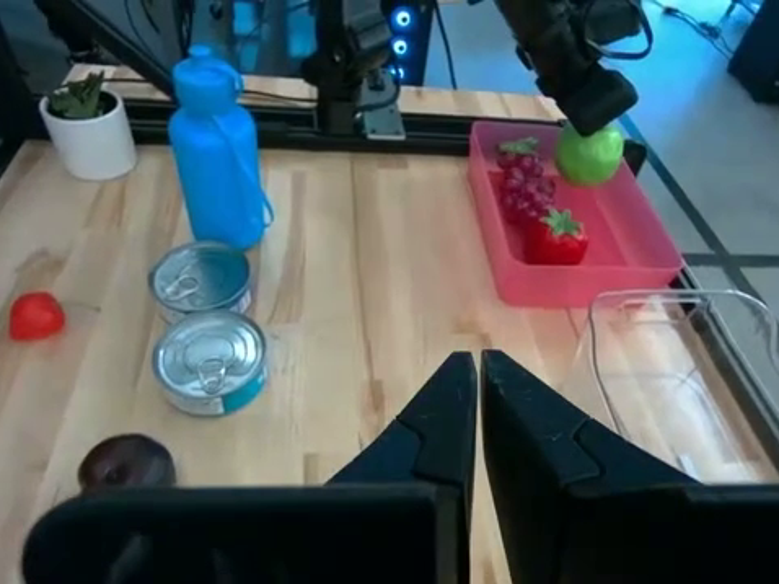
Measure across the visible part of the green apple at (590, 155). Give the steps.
Physical size ~ 7.0 cm
Endpoints: (555, 153), (620, 158)
Size in pixels = sqrt((620 - 555)**2 + (158 - 153)**2) = 65 px
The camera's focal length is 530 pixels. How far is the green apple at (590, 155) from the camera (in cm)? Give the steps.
Distance = focal length * physical size / size in pixels = 530 * 7.0 / 65 = 57.1 cm
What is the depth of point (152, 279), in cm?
46.1
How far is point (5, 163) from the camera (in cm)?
57.5
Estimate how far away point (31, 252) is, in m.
0.50
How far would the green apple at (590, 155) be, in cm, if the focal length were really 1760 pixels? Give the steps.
Distance = focal length * physical size / size in pixels = 1760 * 7.0 / 65 = 189.5 cm
